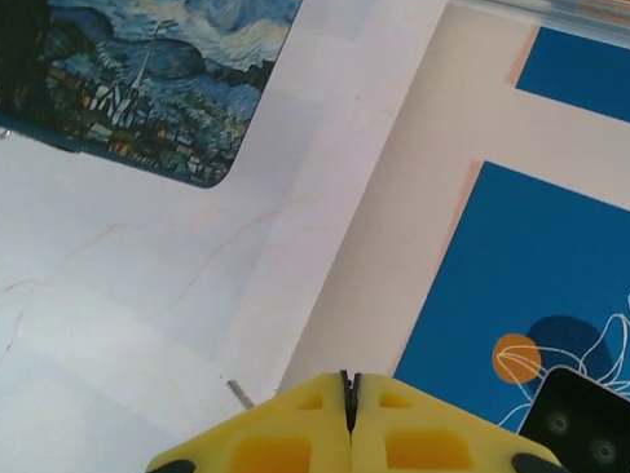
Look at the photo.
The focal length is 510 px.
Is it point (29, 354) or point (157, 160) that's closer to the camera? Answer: point (157, 160)
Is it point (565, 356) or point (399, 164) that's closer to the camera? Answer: point (565, 356)
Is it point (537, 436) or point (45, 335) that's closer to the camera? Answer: point (537, 436)
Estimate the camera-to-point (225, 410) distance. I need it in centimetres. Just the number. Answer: 54.4
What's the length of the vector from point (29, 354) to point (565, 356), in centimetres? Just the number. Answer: 58.4
